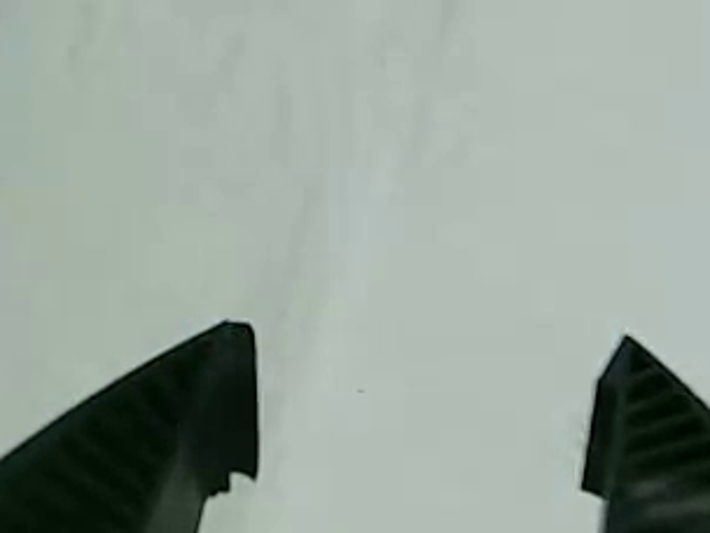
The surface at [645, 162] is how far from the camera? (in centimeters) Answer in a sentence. The surface at [645, 162] lies at roughly 33.4 cm from the camera.
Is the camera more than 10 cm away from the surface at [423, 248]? Yes
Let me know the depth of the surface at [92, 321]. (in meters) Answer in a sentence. The range from the camera to the surface at [92, 321] is 0.272 m.
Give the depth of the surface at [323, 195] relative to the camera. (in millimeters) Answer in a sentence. Relative to the camera, the surface at [323, 195] sits at a depth of 296 mm.
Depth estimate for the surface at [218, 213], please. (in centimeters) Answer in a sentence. The camera is separated from the surface at [218, 213] by 28.5 cm.
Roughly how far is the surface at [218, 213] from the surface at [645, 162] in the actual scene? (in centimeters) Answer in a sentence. The distance from the surface at [218, 213] to the surface at [645, 162] is 13.9 cm.
